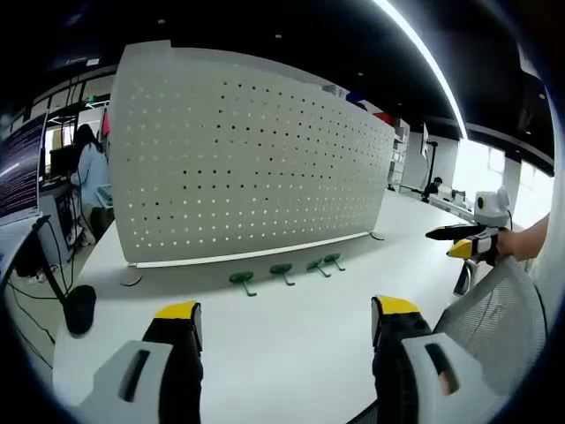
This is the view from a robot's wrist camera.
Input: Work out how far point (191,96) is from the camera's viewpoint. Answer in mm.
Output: 225 millimeters
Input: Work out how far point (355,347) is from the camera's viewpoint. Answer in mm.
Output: 200 millimeters
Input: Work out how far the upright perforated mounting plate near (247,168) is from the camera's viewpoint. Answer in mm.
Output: 322 millimeters
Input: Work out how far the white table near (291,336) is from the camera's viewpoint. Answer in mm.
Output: 219 millimeters
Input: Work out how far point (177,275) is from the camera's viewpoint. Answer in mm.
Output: 292 millimeters
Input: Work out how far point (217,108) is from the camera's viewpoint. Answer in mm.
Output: 255 millimeters
